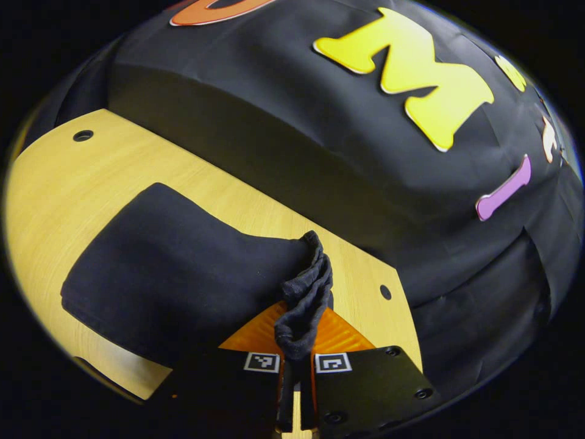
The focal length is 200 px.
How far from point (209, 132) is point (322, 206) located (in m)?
0.289

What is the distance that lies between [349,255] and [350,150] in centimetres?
28.2

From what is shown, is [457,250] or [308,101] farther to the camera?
[457,250]

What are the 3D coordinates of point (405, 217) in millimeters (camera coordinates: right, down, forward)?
(269, -7, 410)

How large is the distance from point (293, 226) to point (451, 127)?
16.44 inches

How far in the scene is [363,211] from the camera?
412 millimetres

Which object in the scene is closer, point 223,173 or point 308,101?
point 308,101

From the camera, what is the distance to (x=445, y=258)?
1.734 feet

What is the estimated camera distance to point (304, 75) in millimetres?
230

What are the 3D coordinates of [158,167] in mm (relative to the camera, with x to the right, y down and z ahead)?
(-238, -103, 275)

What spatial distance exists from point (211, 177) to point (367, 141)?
297 mm

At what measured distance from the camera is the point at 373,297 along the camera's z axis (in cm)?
40.1

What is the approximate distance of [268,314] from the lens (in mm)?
113

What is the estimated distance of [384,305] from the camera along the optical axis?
405 millimetres

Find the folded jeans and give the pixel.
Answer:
(171, 268)

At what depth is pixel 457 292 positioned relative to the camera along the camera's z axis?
565 mm

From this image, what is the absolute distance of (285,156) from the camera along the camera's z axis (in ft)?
1.113

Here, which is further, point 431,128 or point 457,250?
point 457,250
